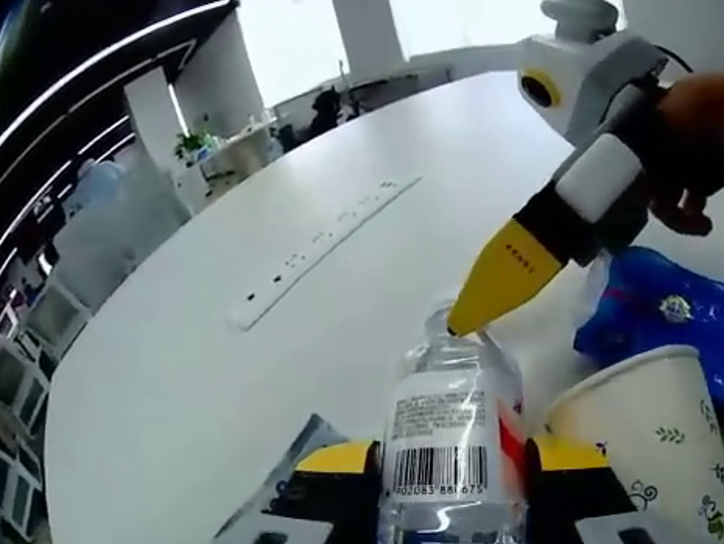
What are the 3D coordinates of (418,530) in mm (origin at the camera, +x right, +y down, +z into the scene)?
(11, 69, 68)

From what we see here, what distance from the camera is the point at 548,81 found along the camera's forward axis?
13.0 centimetres

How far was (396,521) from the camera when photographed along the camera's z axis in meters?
0.072

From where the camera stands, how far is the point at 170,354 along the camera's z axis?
1.012ft

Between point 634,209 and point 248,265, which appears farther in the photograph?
point 248,265

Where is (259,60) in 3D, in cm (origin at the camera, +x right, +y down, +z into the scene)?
(-145.9, -264.0, 340.9)

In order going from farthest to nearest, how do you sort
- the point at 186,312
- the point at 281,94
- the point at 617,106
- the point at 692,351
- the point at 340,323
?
the point at 281,94 > the point at 186,312 > the point at 340,323 > the point at 617,106 > the point at 692,351

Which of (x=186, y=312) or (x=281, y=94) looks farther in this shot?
(x=281, y=94)

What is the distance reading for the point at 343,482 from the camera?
78 millimetres

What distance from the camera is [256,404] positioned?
0.213 meters

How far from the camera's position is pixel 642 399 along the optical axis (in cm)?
6.3

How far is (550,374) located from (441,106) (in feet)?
2.761

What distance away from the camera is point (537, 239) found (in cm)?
11.0

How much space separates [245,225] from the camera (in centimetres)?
51.6

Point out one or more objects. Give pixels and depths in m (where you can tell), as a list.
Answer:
- blue tissue pack (713, 328)
- white power strip (319, 250): 0.348 m
- white paper cup (662, 434): 0.054 m
- white table (176, 387): 0.262 m
- clear water bottle (450, 543)

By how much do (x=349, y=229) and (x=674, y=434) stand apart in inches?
13.32

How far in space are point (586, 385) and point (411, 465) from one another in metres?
0.059

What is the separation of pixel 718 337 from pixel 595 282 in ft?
0.323
